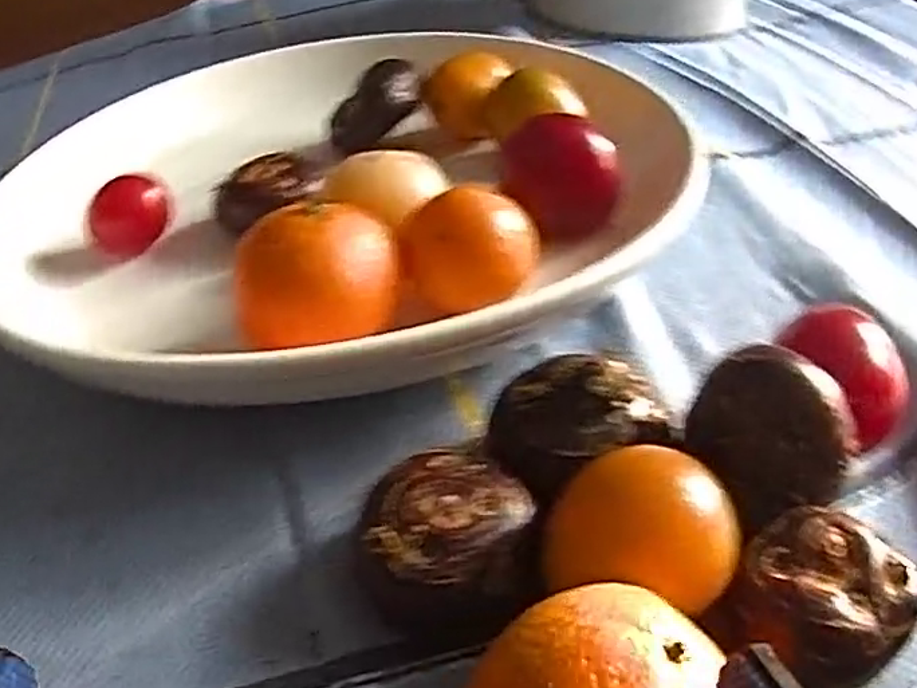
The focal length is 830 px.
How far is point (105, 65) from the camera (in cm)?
50.8
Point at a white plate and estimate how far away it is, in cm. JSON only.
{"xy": [149, 323], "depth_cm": 25.0}
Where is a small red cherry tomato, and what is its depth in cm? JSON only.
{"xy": [133, 208], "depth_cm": 27.2}
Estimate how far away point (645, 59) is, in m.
0.41
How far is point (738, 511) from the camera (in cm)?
16.0
